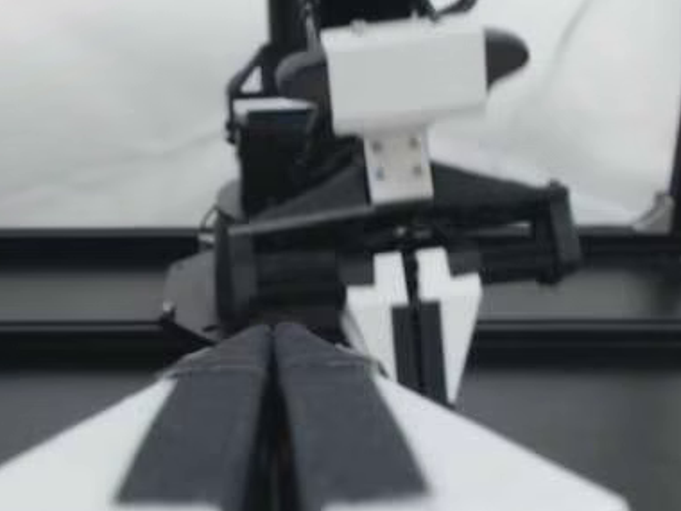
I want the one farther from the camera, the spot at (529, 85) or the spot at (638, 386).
spot at (529, 85)
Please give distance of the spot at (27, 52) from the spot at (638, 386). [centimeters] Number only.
57.4
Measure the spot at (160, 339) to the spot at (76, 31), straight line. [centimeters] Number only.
32.3
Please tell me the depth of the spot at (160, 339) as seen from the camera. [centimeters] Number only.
79.4
